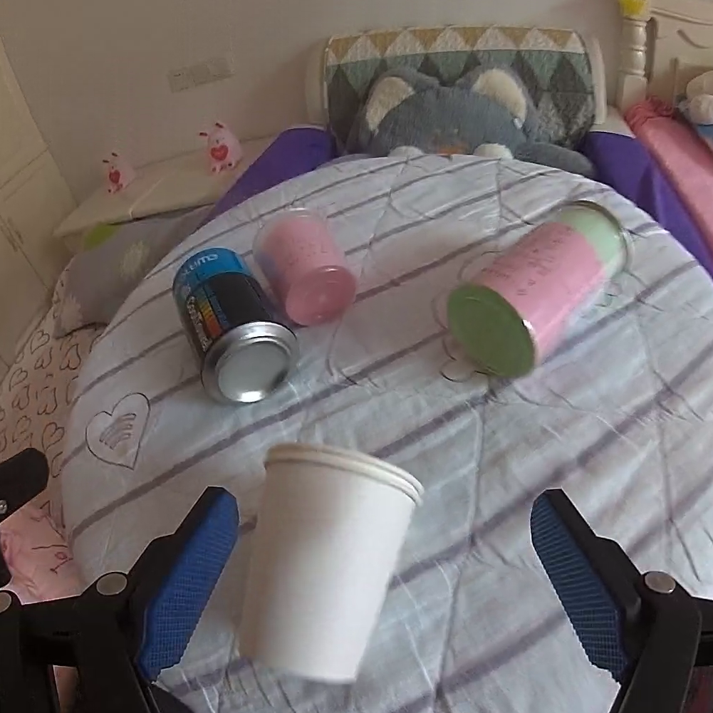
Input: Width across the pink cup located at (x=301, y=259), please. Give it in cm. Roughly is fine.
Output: Maybe 5 cm.
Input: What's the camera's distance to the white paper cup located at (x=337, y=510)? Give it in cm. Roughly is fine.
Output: Looks like 16 cm.
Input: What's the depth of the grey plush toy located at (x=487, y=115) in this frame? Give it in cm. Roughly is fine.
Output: Approximately 80 cm.
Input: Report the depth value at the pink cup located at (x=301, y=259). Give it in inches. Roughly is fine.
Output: Depth: 11 in.
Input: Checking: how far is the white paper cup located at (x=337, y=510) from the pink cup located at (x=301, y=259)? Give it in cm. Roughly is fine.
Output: That's roughly 18 cm.
